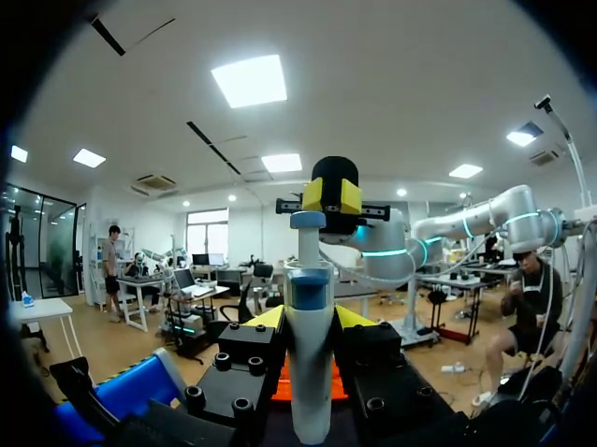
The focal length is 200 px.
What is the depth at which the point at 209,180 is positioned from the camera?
3.74 meters

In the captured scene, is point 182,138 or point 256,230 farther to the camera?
point 256,230

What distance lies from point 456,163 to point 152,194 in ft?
21.78

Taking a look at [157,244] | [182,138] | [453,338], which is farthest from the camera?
[157,244]

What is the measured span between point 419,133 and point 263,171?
2713mm

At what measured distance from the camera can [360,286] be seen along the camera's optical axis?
80.67 inches

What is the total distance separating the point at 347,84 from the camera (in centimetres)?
151.7

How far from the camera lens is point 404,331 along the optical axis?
1.93m

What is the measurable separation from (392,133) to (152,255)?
364.2 centimetres

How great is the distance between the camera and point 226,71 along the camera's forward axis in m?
1.20

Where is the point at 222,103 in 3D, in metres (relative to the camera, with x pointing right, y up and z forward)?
(-0.797, 1.247, 1.672)

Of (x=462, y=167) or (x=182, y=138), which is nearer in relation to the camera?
(x=182, y=138)

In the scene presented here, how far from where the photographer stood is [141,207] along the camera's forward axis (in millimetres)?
3971

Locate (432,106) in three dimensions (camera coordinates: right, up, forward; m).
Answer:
(1.475, 1.354, 1.559)

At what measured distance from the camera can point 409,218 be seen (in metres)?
5.31

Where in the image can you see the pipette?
[310, 382]

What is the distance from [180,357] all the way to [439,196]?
266.72 inches

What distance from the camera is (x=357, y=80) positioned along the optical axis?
1.45 m
